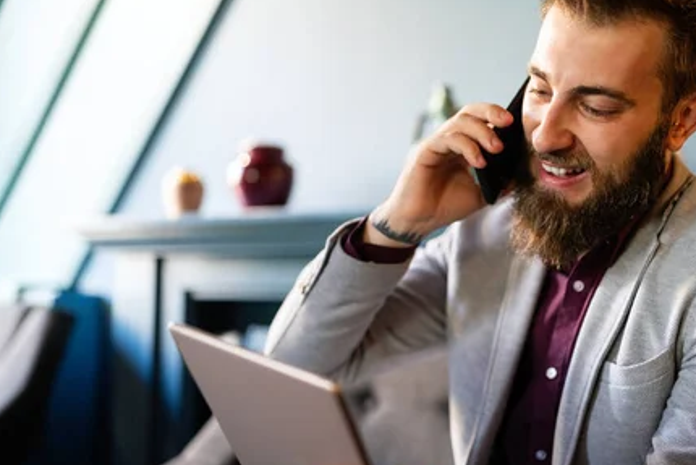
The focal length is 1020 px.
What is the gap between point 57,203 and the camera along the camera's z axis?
352cm

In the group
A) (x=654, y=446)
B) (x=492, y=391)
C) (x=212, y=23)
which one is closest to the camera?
(x=654, y=446)

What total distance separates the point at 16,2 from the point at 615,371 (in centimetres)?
300

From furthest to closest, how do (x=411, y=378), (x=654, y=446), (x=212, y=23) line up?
(x=212, y=23)
(x=411, y=378)
(x=654, y=446)

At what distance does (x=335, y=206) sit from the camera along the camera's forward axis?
2688 millimetres

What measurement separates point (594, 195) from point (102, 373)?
2.10 meters

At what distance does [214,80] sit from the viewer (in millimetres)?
3036

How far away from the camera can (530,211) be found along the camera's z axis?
1411 millimetres

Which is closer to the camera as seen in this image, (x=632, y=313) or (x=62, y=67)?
(x=632, y=313)

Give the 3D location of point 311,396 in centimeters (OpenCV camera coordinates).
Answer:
(-3, 14, 87)

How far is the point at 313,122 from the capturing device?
2782mm

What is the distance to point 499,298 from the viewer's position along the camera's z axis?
1512mm

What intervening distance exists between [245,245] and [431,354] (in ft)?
2.40

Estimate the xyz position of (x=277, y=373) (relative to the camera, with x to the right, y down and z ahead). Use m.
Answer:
(-0.06, 0.12, 0.91)

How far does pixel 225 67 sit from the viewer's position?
3.01m

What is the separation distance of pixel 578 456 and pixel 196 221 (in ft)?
4.75

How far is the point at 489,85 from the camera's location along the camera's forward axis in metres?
2.41

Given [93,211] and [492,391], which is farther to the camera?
[93,211]

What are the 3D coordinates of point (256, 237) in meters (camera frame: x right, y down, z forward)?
(-0.22, 0.01, 2.51)

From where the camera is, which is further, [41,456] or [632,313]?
[41,456]

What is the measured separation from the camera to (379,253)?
151 centimetres

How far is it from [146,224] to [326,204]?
1.54ft

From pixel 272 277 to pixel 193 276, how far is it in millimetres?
296
